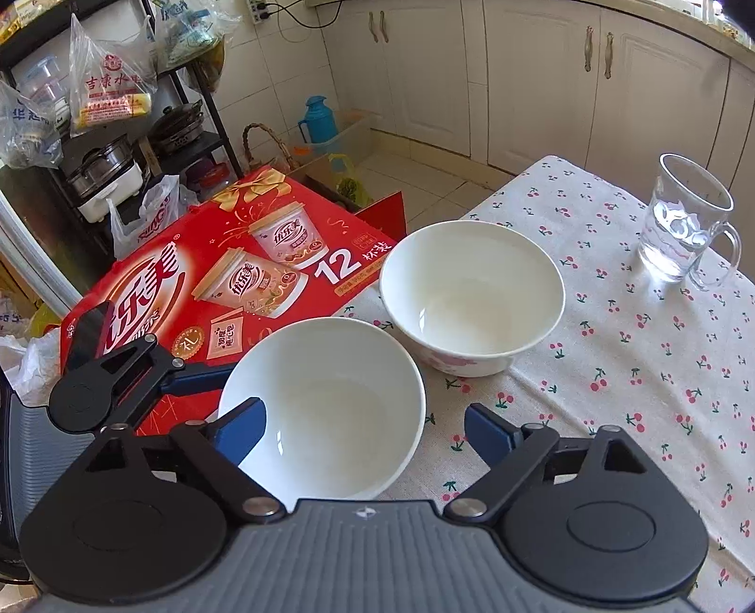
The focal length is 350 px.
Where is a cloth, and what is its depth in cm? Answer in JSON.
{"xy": [654, 358], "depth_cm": 19.6}
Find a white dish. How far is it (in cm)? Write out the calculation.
Position in the image: (473, 292)
Edge pixels: (421, 228), (521, 352)
Apparent span = sqrt((521 - 421)^2 + (352 - 228)^2) = 159 px
Actual span: about 10.5 cm
Distance = focal length * actual span / apparent span = 350 * 10.5 / 159 = 23.1 cm
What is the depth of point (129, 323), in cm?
35.2
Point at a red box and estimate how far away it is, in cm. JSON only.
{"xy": [211, 318], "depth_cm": 32.7}
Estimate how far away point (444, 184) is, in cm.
130.7
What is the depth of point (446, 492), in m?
0.180
